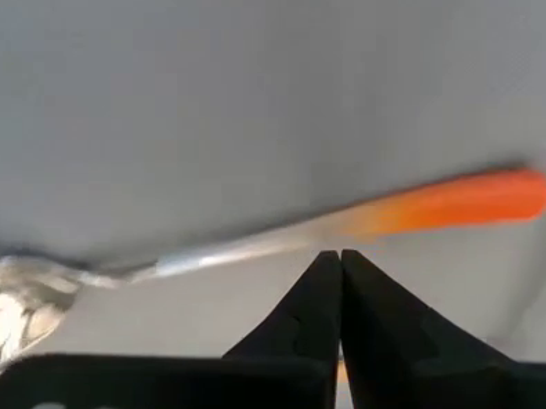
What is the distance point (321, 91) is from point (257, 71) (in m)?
0.014

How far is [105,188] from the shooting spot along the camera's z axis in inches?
4.33

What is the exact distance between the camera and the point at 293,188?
0.114 meters

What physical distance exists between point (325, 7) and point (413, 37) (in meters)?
0.020

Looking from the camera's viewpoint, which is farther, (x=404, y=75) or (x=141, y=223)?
(x=141, y=223)

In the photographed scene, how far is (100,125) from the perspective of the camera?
0.319 ft

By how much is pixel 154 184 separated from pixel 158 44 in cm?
3.6

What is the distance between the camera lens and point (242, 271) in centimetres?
13.4

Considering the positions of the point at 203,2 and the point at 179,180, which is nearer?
the point at 203,2

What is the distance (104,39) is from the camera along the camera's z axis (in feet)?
0.276

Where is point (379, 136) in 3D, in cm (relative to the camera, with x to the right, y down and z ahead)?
(2.5, -1.6, 10.4)

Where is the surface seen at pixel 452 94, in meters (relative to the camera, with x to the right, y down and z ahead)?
(0.040, -0.025, 0.097)

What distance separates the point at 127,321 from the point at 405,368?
11.0cm

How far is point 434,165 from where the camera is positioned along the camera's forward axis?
111mm

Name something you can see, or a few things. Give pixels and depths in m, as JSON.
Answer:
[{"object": "orange handle", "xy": [454, 203], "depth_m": 0.116}]

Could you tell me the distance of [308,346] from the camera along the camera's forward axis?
0.203 feet

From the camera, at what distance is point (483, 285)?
5.69 inches

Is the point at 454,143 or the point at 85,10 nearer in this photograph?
the point at 85,10
